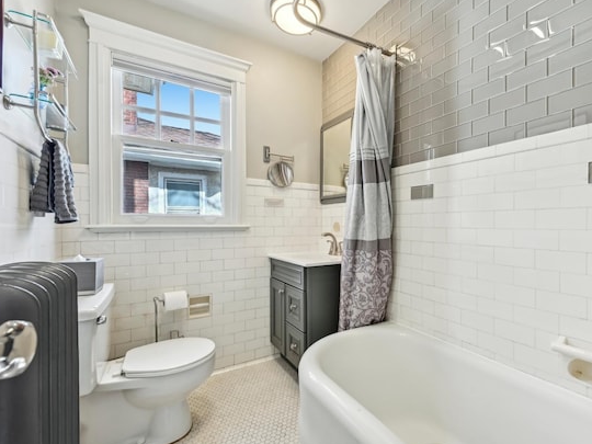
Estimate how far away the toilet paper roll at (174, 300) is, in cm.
190.7
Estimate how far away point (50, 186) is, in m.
1.28
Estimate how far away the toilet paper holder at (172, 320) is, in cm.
197.1
